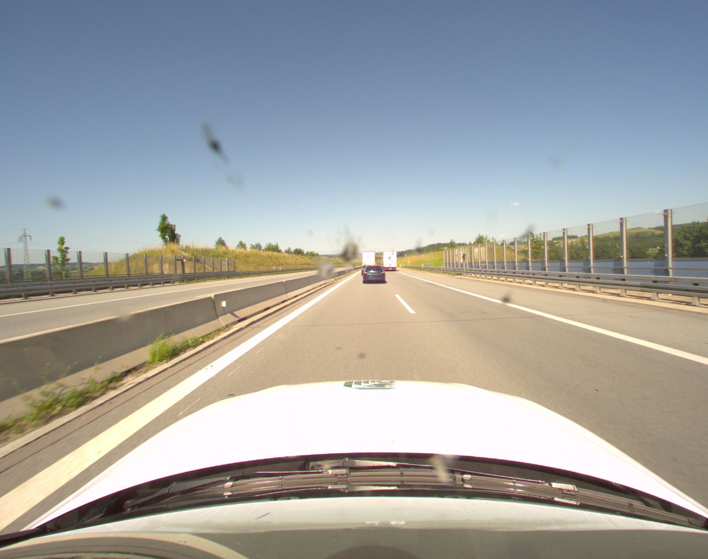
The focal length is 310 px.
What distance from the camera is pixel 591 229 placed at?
14.8m

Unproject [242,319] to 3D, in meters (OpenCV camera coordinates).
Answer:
(-2.98, 1.06, 8.72)

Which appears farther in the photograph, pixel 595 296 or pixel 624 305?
pixel 595 296

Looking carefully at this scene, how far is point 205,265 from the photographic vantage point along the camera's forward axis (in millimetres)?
42554

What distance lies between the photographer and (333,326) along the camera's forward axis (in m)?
7.71

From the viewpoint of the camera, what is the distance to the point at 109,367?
172 inches

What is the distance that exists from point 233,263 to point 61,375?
1690 inches

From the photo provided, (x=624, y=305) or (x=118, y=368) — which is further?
(x=624, y=305)

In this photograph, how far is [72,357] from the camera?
3968mm

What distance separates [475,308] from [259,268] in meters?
51.8

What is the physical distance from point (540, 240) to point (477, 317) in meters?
32.5

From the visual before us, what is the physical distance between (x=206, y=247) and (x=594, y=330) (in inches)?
2047

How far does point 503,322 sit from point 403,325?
8.25ft

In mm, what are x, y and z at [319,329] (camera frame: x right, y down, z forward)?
(-779, 1134, 7410)

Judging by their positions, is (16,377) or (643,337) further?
(643,337)

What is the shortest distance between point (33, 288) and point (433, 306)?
803 inches

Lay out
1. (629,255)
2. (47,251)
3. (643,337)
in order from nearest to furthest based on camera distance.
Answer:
(643,337), (629,255), (47,251)

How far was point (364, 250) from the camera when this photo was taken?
200 feet

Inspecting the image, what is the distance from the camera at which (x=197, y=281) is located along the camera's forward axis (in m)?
32.5

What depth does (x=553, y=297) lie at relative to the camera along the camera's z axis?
1284 centimetres

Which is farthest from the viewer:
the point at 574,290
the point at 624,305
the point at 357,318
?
the point at 574,290

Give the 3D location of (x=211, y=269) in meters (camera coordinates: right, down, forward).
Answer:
(-18.75, -1.40, 42.43)

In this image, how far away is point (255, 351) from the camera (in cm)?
574
